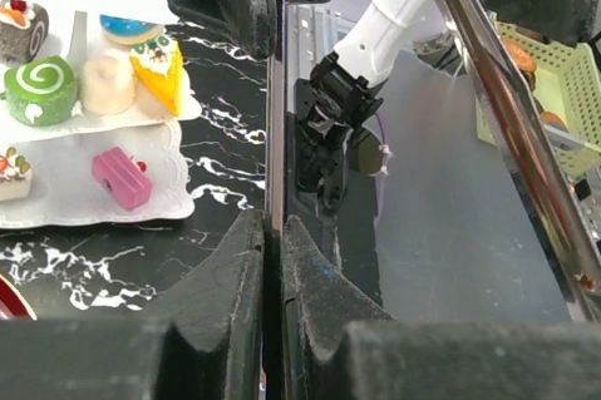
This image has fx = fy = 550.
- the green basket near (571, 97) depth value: 98.4 cm
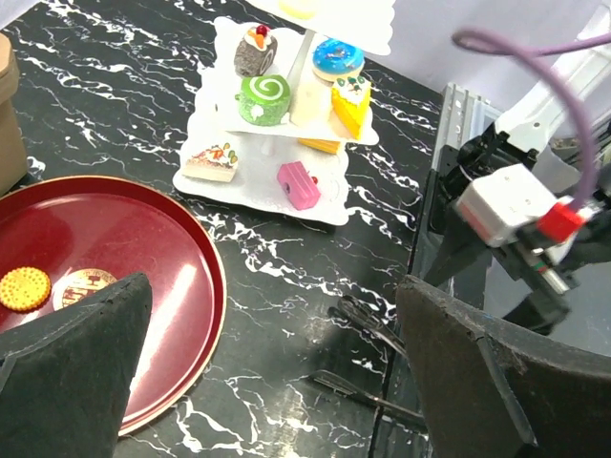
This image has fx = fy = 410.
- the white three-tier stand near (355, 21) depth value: 40.0 cm
